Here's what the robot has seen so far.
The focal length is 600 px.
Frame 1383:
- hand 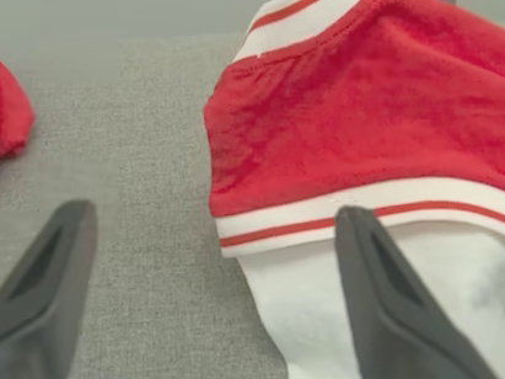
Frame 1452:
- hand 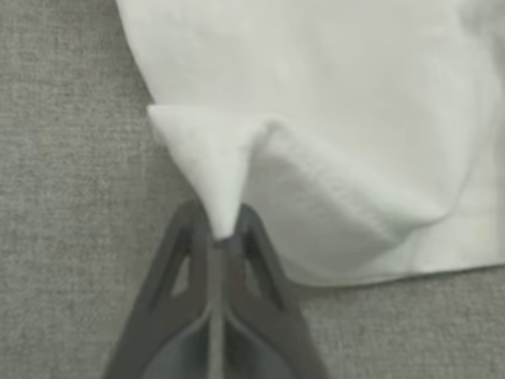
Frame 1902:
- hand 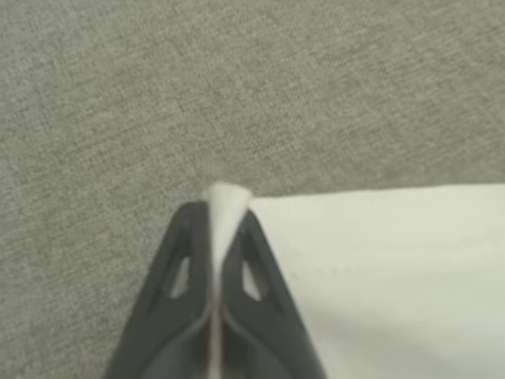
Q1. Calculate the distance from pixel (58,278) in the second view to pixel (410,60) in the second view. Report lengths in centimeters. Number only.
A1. 8.6

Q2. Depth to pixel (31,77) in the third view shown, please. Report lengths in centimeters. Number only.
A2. 15.5

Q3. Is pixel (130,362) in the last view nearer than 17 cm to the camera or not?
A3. yes

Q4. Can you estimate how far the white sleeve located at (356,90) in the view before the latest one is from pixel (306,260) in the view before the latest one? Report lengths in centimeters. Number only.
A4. 3.8

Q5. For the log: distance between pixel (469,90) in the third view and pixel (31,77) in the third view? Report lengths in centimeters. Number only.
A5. 11.2

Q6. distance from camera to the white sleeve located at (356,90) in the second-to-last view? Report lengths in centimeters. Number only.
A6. 13.0

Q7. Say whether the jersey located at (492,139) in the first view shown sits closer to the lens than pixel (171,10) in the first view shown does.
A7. yes

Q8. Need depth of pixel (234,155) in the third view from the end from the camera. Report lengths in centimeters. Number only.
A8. 23.0

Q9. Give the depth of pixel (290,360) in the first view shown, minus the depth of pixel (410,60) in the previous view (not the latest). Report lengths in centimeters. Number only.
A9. 9.6

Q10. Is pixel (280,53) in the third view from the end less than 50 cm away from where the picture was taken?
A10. yes

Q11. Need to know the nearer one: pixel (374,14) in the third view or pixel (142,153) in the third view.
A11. pixel (142,153) in the third view

